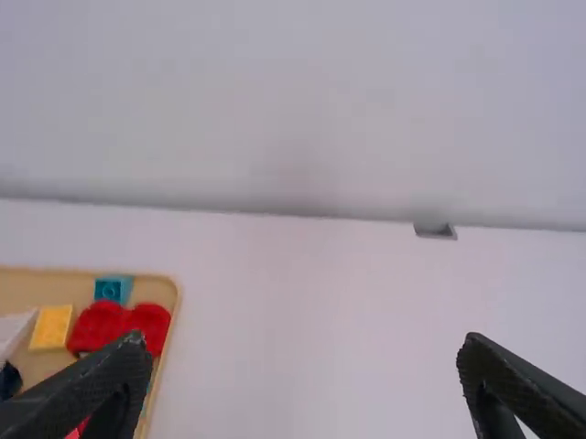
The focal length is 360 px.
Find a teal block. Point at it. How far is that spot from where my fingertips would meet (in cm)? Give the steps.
Where the fingertips would meet: at (302, 352), depth ≈ 9.5 cm
Teal block: at (112, 289), depth ≈ 41.0 cm
Ahead = object depth − fingertip depth = 41.0 − 9.5 = 31.5 cm
Right of the fingertips ≈ -21.9 cm
Down from the fingertips ≈ 4.2 cm
Straight-line distance = √(ahead² + right² + down²) = √(31.5² + (-21.9)² + 4.2²) = 38.6 cm
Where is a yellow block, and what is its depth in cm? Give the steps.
Pixel: (51, 327)
Edge pixels: (46, 350), (56, 306)
Size in pixels = √((56 − 46)² + (350 − 306)²) = 45 px
Actual size ≈ 4.9 cm
Distance = focal length × actual size / size in pixels = 360 × 4.9 / 45 = 39.2 cm
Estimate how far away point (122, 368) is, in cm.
8.0
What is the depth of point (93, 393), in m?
0.070
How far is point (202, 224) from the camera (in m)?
0.523
